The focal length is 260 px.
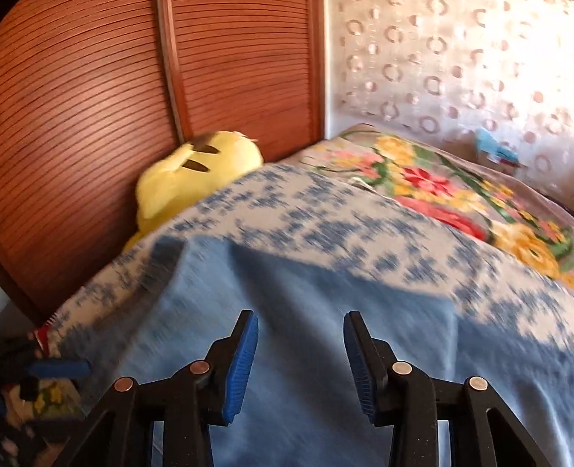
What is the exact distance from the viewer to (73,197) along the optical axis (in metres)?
0.511

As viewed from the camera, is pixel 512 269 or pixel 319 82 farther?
pixel 319 82

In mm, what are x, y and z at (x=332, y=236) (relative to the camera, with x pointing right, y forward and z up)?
(59, 347, -3)

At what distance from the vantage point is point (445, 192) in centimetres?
89.9

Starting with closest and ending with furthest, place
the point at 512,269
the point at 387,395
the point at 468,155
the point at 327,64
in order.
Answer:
the point at 387,395 < the point at 512,269 < the point at 468,155 < the point at 327,64

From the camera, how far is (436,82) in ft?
4.814

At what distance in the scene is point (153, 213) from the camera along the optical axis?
0.583m

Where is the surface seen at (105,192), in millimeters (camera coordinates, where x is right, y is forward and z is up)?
(-485, 589, 118)

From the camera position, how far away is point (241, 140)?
729 mm

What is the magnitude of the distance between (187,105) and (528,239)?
125.7 cm

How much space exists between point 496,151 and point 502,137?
6.25 inches

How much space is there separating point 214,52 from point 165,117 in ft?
0.893

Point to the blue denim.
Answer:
(302,302)

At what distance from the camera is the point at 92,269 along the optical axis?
24.13 inches

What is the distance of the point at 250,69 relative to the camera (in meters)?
0.827

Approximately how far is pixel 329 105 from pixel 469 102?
1198 millimetres

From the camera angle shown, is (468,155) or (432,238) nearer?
(432,238)

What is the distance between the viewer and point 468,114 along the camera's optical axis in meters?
1.445
